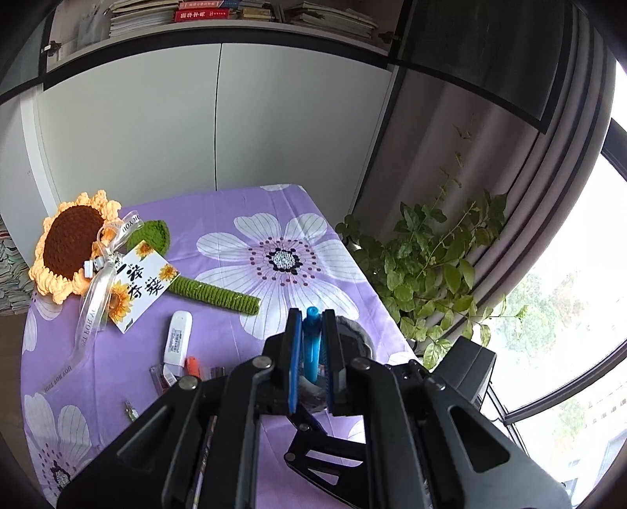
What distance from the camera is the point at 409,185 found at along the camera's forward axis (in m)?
0.751

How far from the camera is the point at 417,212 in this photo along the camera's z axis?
0.563 m

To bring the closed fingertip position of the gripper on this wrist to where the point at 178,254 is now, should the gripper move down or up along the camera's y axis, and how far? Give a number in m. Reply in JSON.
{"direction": "up", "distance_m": 0.037}

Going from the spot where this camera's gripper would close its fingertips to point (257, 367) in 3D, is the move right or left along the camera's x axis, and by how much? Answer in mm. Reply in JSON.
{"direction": "left", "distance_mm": 19}

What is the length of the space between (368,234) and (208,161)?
0.692 meters

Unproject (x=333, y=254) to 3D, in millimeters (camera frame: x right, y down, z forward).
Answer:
(30, -2, 382)

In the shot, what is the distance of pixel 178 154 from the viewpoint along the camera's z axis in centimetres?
51.7

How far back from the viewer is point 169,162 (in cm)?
52.2

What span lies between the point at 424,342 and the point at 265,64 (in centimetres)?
80.3

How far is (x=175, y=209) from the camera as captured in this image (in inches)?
15.18

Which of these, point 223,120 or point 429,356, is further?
point 223,120

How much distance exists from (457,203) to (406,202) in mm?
222

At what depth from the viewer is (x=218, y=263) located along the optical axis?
32.6 centimetres

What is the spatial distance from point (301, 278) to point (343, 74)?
0.589m

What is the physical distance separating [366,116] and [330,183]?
0.275 m

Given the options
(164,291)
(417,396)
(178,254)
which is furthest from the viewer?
(178,254)

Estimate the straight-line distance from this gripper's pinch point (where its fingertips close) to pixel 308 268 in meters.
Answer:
0.224

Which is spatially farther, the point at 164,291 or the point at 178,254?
the point at 178,254

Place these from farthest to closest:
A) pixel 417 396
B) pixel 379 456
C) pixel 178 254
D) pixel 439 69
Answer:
pixel 439 69 > pixel 178 254 > pixel 417 396 > pixel 379 456

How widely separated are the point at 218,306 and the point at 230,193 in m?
0.256

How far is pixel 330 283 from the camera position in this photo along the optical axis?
34.2 centimetres

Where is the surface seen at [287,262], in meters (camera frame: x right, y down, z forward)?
(-0.040, 0.010, 0.354)

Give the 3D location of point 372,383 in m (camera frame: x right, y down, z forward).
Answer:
(0.018, 0.040, 0.067)

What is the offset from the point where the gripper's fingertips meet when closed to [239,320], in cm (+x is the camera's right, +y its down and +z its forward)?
(-9.1, 4.3, 14.4)

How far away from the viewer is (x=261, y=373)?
2.86 inches

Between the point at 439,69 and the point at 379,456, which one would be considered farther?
the point at 439,69

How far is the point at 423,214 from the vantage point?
558 millimetres
